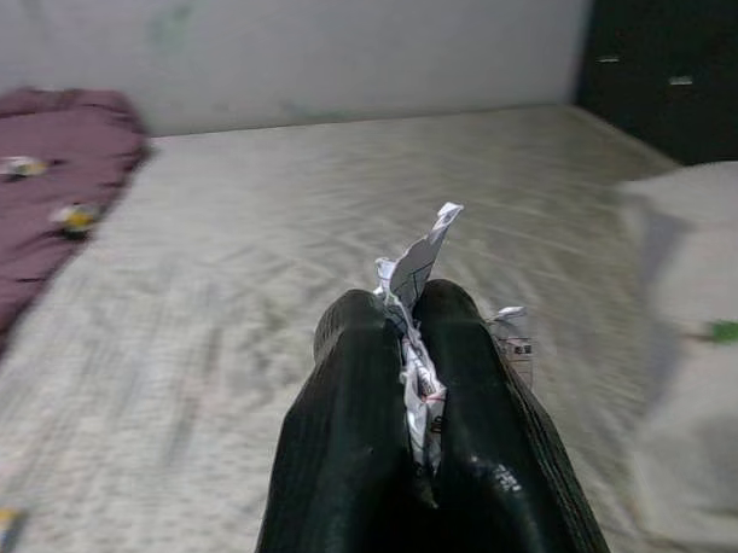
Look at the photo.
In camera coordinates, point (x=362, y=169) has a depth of 104.8 cm.
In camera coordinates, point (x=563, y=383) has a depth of 55.6 cm.
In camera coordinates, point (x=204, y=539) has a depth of 42.6 cm.
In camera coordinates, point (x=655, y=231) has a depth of 66.5 cm.
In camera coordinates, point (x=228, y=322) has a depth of 65.7 cm.
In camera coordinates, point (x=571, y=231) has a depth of 83.1 cm.
